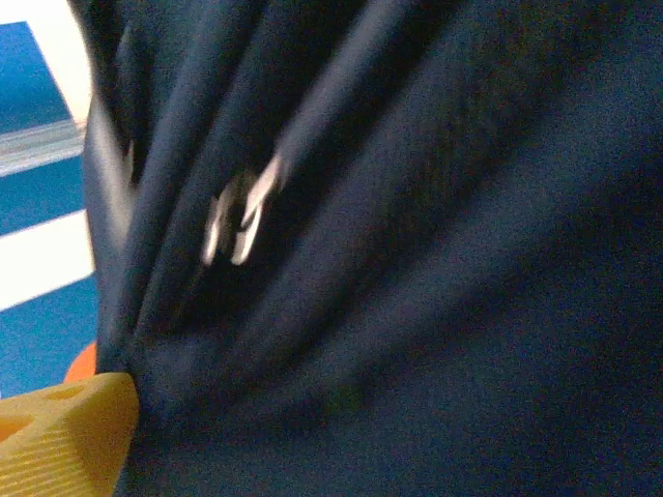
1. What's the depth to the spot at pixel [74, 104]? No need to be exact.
64 centimetres
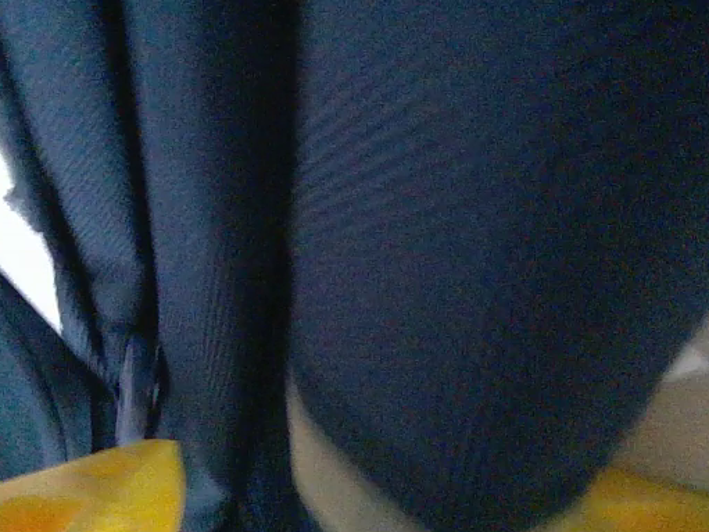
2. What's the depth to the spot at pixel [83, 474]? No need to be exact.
7 centimetres
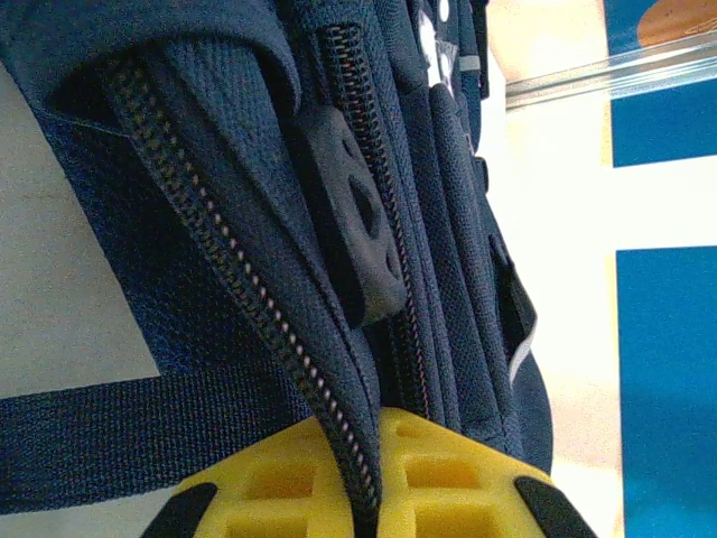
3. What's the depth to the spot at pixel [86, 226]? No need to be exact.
13 centimetres
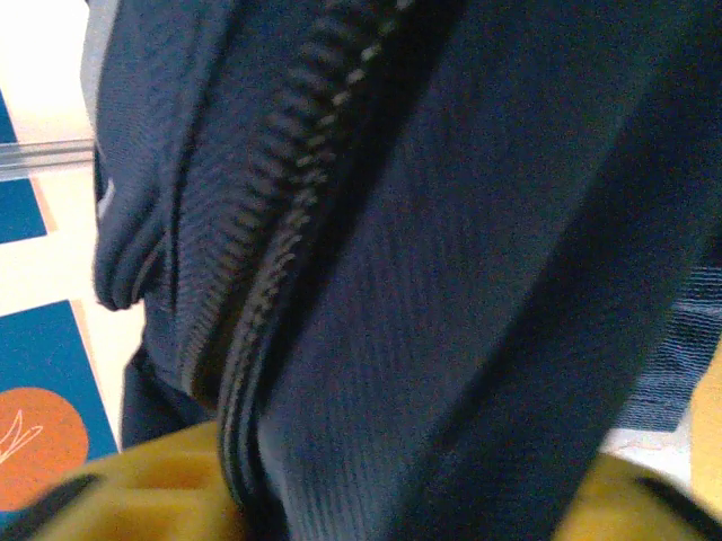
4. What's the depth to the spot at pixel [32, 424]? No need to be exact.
63 centimetres
